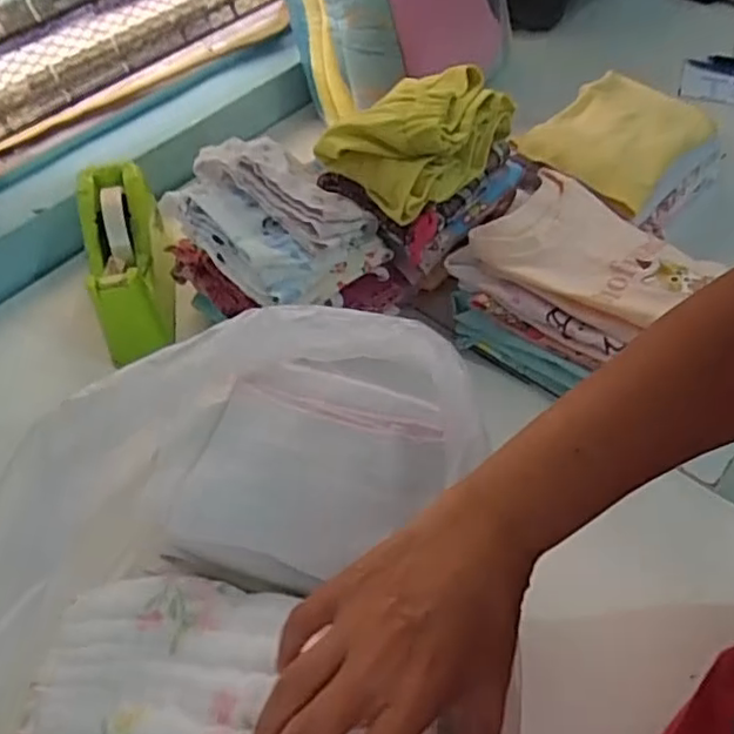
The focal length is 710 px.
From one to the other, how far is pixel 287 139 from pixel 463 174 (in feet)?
1.17

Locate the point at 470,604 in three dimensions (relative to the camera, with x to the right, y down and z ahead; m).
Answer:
(0.045, 0.103, 0.314)

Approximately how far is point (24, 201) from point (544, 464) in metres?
0.73

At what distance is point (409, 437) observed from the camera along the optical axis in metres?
0.42

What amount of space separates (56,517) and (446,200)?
437 mm

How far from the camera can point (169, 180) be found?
93.5cm

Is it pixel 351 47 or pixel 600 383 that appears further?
pixel 351 47

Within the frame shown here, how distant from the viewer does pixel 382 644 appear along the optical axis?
305 millimetres

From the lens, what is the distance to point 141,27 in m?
0.93

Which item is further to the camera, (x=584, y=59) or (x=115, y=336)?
(x=584, y=59)

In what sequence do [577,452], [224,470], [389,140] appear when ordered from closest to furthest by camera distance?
[577,452] < [224,470] < [389,140]

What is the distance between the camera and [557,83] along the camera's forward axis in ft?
3.57

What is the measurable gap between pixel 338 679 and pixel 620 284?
0.43 meters

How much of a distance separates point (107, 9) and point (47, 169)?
22.4 cm

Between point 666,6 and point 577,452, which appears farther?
point 666,6

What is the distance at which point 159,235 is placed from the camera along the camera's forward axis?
2.561ft

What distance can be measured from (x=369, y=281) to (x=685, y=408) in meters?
0.39

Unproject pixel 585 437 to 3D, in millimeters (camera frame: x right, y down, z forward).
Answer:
(101, 33, 330)

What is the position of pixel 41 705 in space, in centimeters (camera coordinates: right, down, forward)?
(-16.6, 17.3, 37.5)

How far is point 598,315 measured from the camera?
60.2cm

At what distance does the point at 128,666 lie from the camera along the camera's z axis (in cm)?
37.5

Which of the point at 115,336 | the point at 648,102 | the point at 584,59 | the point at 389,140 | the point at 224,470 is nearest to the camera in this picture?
the point at 224,470

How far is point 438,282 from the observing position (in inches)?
28.38
